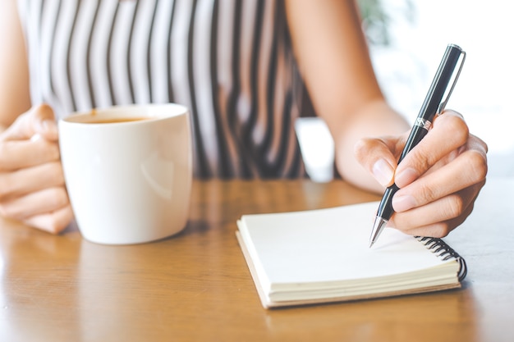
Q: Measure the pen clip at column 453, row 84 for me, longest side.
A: About 0.044 metres.
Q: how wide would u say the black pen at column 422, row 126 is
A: About 0.010 metres.
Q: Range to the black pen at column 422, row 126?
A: About 0.559 metres.
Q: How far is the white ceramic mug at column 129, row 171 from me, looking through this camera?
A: About 0.592 metres.
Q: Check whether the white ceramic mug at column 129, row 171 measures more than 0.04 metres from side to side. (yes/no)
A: Yes.
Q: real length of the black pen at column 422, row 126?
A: About 0.135 metres.
